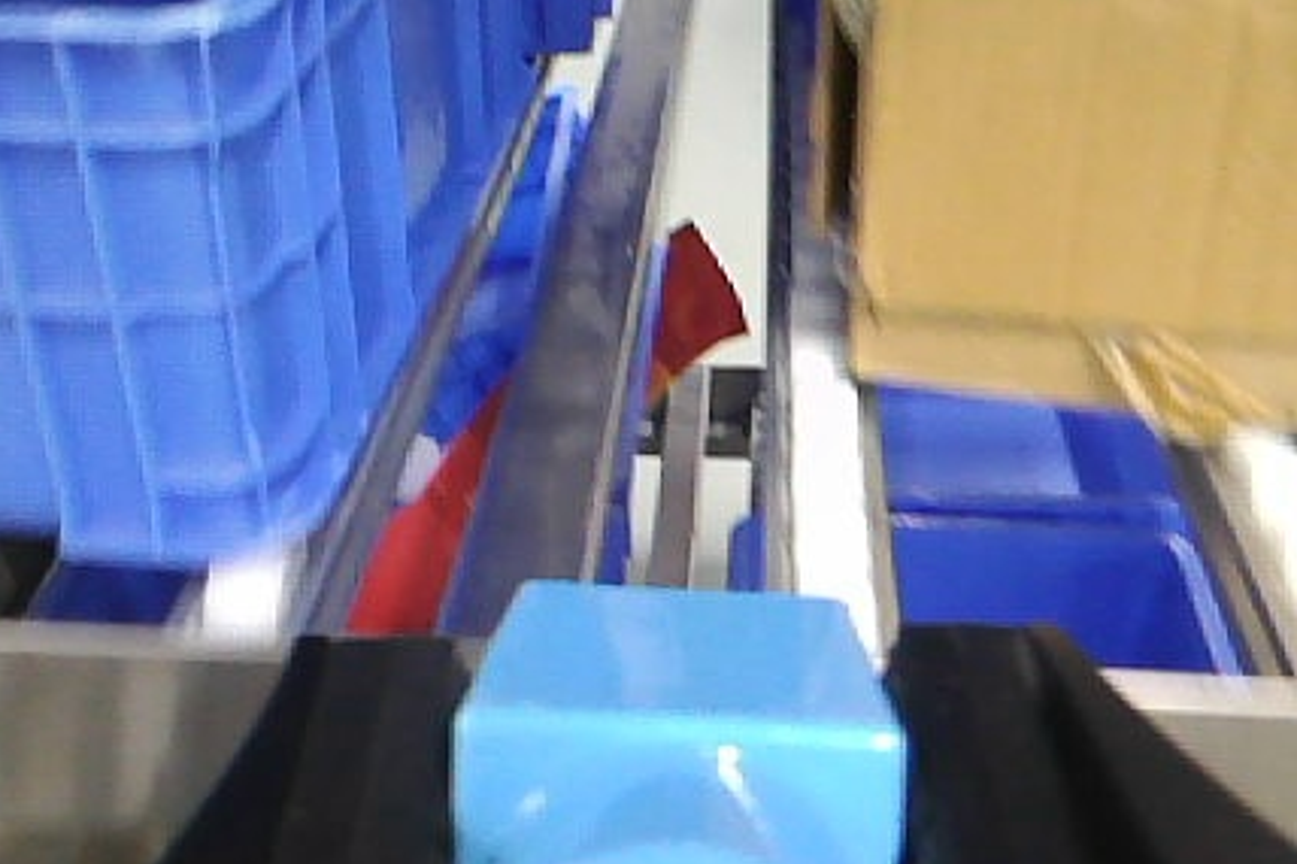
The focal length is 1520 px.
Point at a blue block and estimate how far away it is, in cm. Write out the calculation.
Pixel: (631, 716)
Opposite edges: (455, 746), (903, 763)
Size in pixels = sqrt((903 - 455)^2 + (763 - 746)^2) = 448 px
Physical size: about 2.9 cm
Depth = focal length * physical size / size in pixels = 1520 * 2.9 / 448 = 9.8 cm
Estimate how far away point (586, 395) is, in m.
0.489
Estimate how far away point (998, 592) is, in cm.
100.1
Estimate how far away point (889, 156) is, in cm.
48.0
